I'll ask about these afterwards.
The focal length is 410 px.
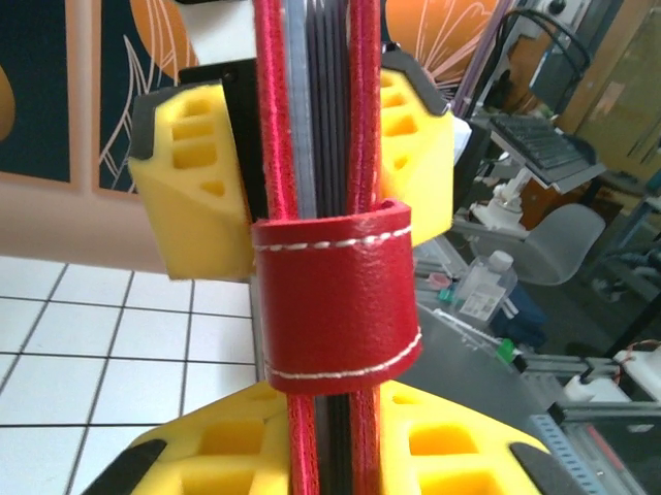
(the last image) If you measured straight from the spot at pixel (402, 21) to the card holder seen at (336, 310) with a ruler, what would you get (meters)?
around 0.682 m
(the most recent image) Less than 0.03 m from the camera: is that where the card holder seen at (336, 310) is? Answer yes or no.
no
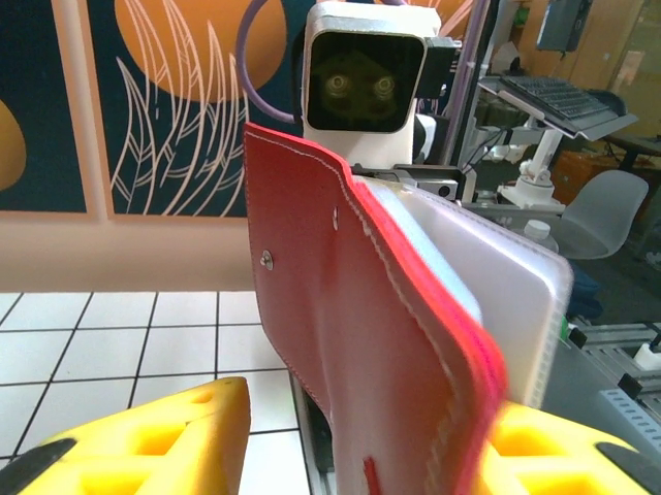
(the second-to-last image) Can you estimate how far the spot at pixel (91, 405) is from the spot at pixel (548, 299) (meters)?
around 3.063 m
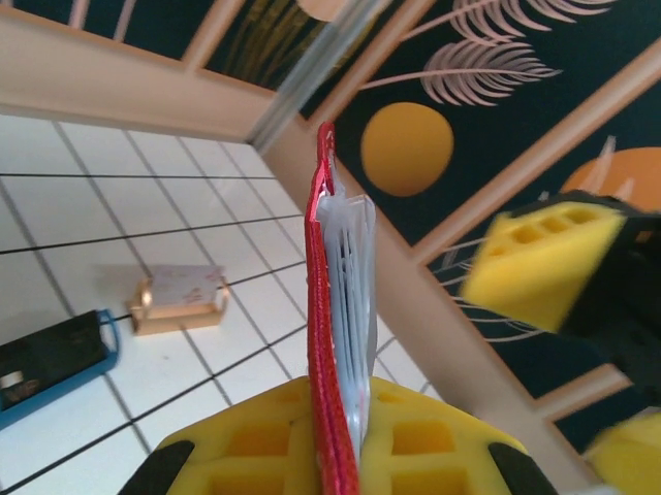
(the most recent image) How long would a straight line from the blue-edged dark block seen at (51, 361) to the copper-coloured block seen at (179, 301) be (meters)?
around 0.146 m
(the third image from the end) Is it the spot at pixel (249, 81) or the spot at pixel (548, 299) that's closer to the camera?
the spot at pixel (249, 81)
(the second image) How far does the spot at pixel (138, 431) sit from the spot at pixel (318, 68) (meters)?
around 0.130 m
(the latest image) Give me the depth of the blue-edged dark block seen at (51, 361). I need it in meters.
around 0.321 m
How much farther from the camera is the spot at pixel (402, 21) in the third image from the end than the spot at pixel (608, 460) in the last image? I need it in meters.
0.527 m
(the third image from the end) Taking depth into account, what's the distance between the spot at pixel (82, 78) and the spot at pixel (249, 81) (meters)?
around 0.583 m
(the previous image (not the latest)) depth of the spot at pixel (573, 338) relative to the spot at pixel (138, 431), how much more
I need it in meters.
around 0.646 m
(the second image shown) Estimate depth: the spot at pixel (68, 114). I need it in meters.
around 0.597 m
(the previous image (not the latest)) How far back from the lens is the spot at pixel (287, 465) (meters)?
around 0.450 m
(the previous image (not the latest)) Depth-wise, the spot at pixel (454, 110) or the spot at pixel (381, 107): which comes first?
the spot at pixel (381, 107)
